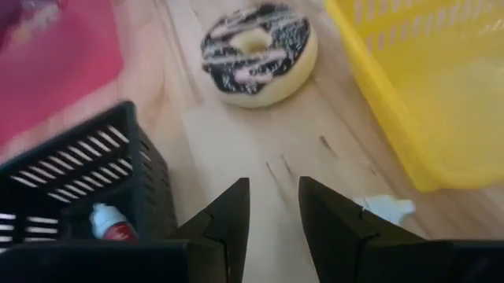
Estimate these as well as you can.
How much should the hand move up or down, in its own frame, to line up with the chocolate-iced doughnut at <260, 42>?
For the arm to point straight at the chocolate-iced doughnut at <260, 42>, its up/down shift in the gripper's own frame is 6.2 cm up.
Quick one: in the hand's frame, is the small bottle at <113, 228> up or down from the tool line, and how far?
The up/down offset of the small bottle at <113, 228> from the tool axis, in the end effector's frame, is 4.1 cm down.
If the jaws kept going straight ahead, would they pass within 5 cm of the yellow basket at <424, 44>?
no
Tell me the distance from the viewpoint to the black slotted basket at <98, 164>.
The distance from the camera to the black slotted basket at <98, 164> is 16.3 cm.
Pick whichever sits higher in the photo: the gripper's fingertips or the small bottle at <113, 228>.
In the photo, the gripper's fingertips appear higher than the small bottle at <113, 228>.
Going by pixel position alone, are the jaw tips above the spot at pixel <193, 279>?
Yes.
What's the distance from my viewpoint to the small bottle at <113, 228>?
In camera coordinates, the small bottle at <113, 228> has a depth of 14.7 cm.
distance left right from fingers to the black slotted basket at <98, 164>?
Taken left-right from the claw, the black slotted basket at <98, 164> is located 11.0 cm to the left.
